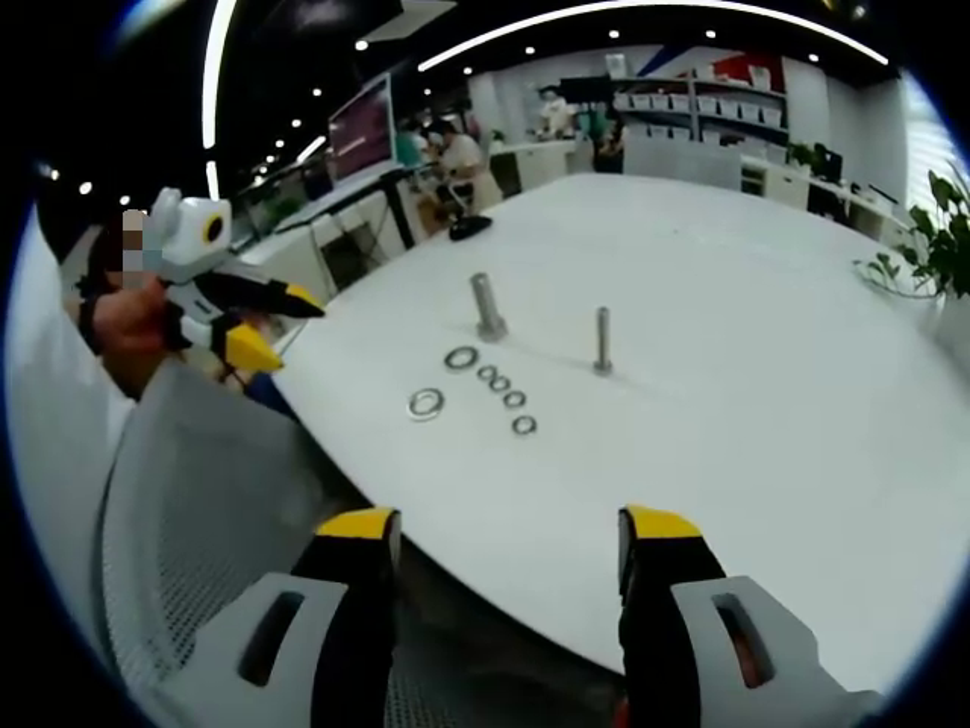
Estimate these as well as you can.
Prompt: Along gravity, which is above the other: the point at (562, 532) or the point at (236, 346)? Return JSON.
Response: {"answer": "point at (236, 346)"}

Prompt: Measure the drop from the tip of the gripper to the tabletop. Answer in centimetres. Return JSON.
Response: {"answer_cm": 6.6}

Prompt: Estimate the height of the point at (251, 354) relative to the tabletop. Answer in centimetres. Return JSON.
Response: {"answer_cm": 11.9}

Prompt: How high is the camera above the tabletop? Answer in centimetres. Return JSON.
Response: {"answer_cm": 19.4}

